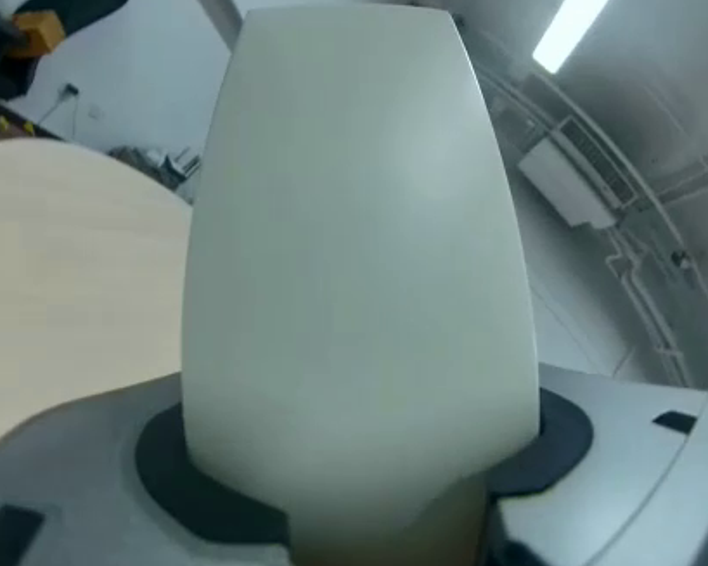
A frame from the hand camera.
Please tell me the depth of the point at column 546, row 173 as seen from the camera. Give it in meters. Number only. 1.917
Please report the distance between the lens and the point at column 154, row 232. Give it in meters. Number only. 0.481
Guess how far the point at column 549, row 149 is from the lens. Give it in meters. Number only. 1.686
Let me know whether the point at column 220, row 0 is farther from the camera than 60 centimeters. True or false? true
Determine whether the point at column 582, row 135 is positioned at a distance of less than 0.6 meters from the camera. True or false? false
